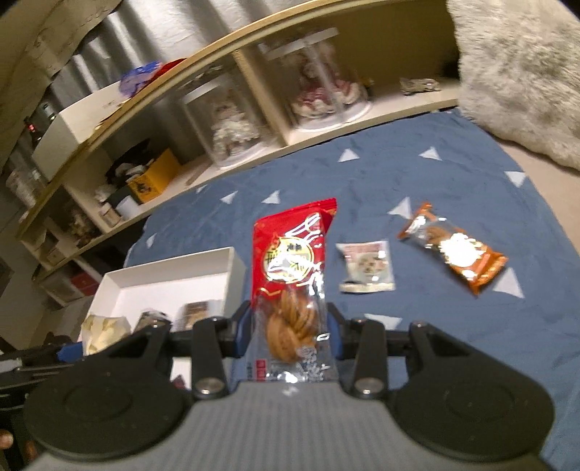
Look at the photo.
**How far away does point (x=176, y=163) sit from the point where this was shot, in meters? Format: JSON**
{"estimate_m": 0.838}

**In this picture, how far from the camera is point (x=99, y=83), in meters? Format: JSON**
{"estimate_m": 0.687}

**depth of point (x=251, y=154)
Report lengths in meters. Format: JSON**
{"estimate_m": 0.609}

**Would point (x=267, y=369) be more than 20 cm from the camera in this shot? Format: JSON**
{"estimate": false}

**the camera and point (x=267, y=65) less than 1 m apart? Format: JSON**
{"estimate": true}

